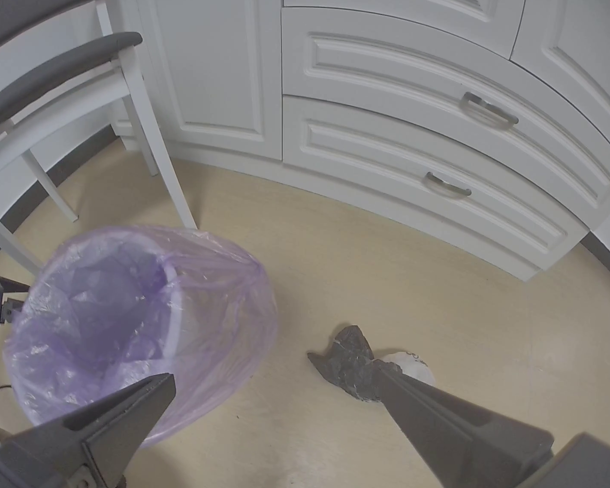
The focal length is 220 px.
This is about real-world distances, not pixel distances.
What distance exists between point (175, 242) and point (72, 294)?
0.520ft

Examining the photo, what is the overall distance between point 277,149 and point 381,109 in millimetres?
274

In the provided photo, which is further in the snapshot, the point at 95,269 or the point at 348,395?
the point at 348,395

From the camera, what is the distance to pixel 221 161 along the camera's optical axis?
26.52 inches

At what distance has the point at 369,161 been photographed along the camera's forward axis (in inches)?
19.70

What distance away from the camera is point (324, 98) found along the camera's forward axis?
42.1 centimetres

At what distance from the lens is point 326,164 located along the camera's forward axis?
1.786 ft

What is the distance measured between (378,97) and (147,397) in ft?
1.662

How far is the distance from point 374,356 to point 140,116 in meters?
0.572

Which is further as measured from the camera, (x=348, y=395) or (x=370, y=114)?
(x=370, y=114)

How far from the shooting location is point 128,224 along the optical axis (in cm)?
51.9

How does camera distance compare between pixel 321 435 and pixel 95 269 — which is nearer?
pixel 95 269

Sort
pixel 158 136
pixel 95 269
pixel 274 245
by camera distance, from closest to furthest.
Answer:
pixel 95 269 < pixel 158 136 < pixel 274 245

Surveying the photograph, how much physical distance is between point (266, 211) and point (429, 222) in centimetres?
42.7

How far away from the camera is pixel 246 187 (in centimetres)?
64.0

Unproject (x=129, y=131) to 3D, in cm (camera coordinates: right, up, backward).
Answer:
(-67.3, 47.2, -67.0)

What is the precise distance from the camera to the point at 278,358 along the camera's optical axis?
36.0 cm

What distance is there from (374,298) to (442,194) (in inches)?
11.18

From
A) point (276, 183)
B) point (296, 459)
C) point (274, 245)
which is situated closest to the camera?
point (296, 459)

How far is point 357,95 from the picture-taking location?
394mm

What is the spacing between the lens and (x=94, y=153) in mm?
765

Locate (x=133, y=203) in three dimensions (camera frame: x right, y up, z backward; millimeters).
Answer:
(-534, 142, -572)

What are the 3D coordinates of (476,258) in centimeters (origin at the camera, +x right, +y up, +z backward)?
(48.6, -3.0, -55.6)
